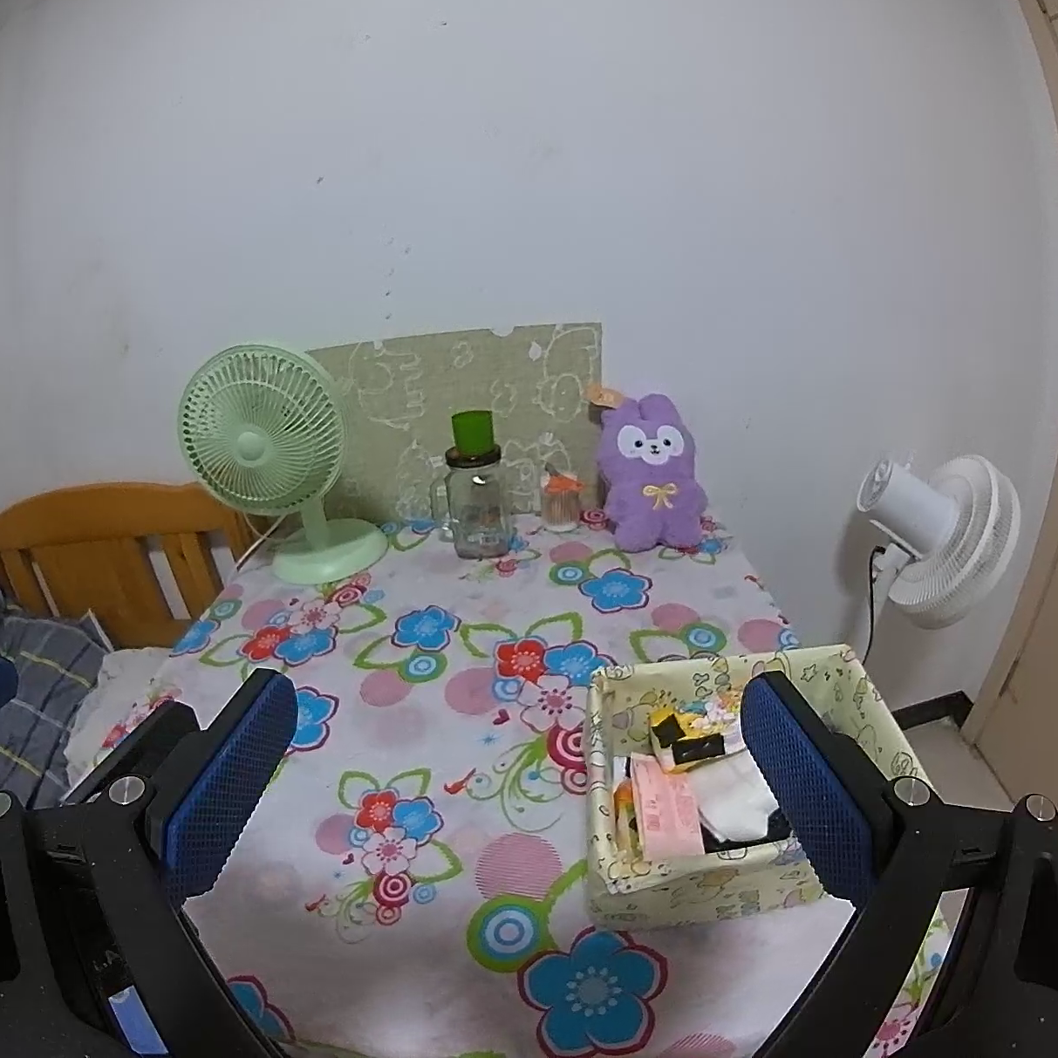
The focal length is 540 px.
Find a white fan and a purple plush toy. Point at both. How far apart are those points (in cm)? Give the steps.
White fan: at (950, 524), depth ≈ 61.0 cm
Purple plush toy: at (654, 501), depth ≈ 66.8 cm
Offset in the image plane ≈ 47.3 cm
Depth offset = 66.8 - 61.0 = 5.8 cm
Distance = √(offset in the image plane² + depth offset²) = √(47.3² + 5.8²) = 47.7 cm
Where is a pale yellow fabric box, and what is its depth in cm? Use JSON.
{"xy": [631, 890], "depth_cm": 20.4}
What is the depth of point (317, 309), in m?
0.702
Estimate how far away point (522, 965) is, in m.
0.237
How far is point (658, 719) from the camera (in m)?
0.336
